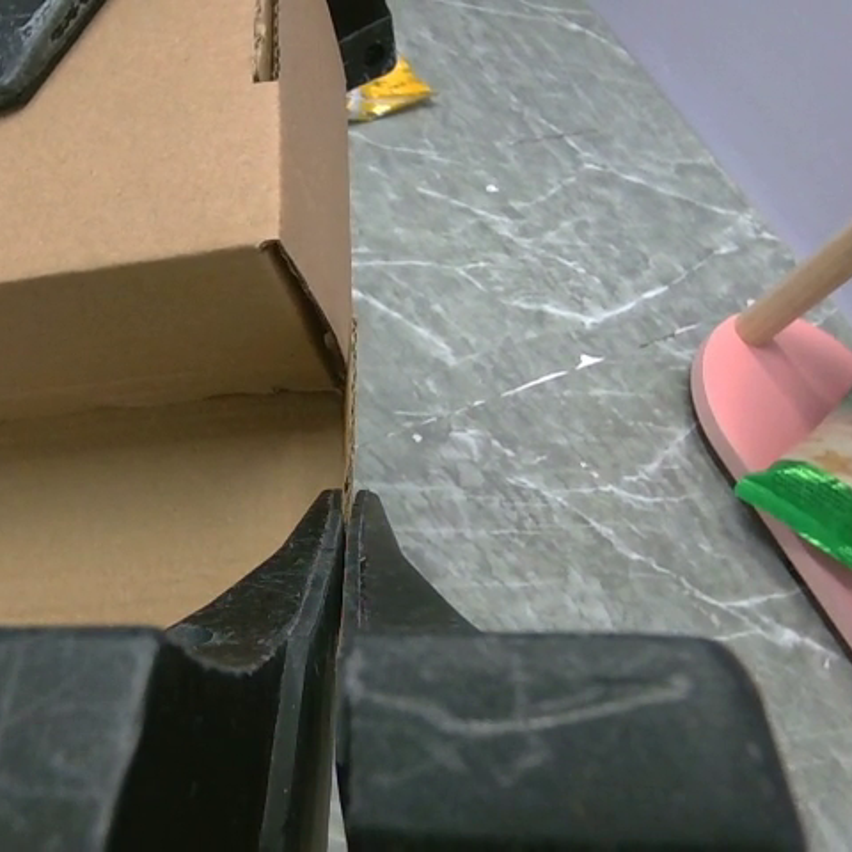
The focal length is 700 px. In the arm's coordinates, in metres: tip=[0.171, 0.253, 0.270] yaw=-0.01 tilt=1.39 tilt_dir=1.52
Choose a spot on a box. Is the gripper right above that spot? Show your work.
Box: pixel (87, 288)
Spot straight below the gripper: (258, 690)
Offset right in the image ≈ -0.053 m
Offset up in the image ≈ 0.022 m
Image right, in the arm's axes = (cos(yaw), sin(yaw)) = (cos(-0.01), sin(-0.01)) = (1.000, -0.010)
Image up, in the arm's axes = (-sin(yaw), cos(yaw)) = (0.010, 1.000)
Move = offset right · image right + offset up · image up = -0.053 · (1.000, -0.010) + 0.022 · (0.010, 1.000) = (-0.053, 0.023) m
Goal = tip + move = (0.171, 0.253) + (-0.053, 0.023) = (0.118, 0.276) m
Distance to move = √((-0.053)² + 0.023²) = 0.058 m
Lined up (within 0.02 m)? 0.058 ≥ 0.02, so no
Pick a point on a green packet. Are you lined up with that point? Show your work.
Green packet: pixel (849, 487)
Spot straight below the gripper: (258, 690)
Offset right in the image ≈ 0.353 m
Offset up in the image ≈ 0.123 m
Image right, in the arm's axes = (cos(yaw), sin(yaw)) = (cos(-0.01), sin(-0.01)) = (1.000, -0.010)
Image up, in the arm's axes = (-sin(yaw), cos(yaw)) = (0.010, 1.000)
Move = offset right · image right + offset up · image up = 0.353 · (1.000, -0.010) + 0.123 · (0.010, 1.000) = (0.354, 0.119) m
Goal = tip + move = (0.171, 0.253) + (0.354, 0.119) = (0.525, 0.372) m
Distance to move = √(0.354² + 0.119²) = 0.373 m
Lined up (within 0.02 m)? 0.373 ≥ 0.02, so no
